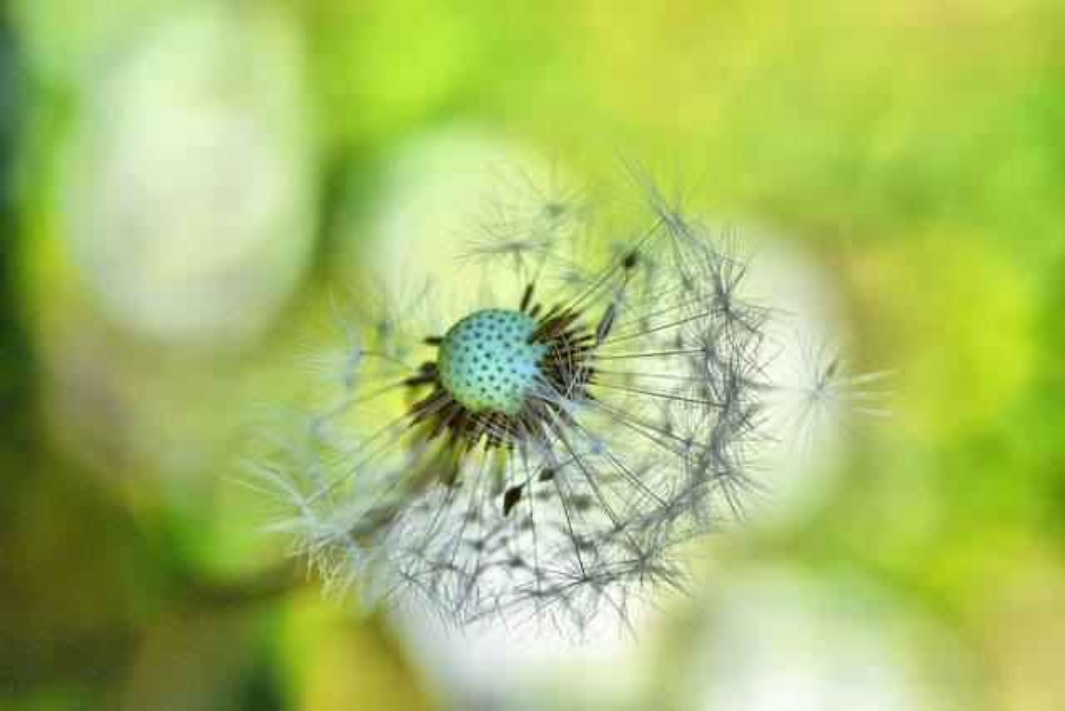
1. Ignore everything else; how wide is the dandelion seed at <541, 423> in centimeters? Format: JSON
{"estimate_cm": 3.9}
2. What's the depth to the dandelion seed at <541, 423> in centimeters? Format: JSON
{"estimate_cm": 11.9}
